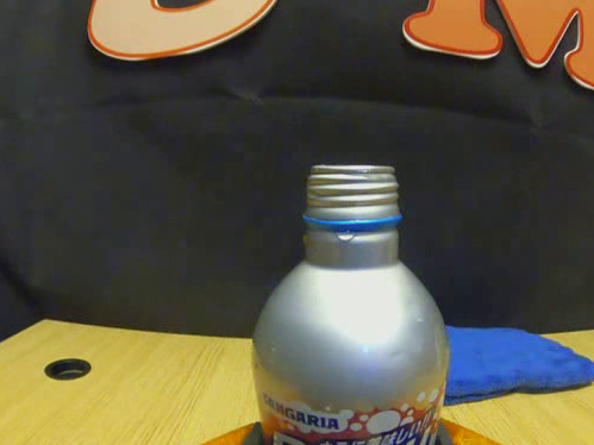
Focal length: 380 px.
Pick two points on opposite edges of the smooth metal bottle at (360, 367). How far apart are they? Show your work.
True span ≈ 5.4 cm
Endpoints: (252, 367), (448, 367)
Apparent span = 448 − 252 = 196 px
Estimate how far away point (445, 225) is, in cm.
40.5
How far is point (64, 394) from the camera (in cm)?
26.3
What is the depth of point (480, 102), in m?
0.350
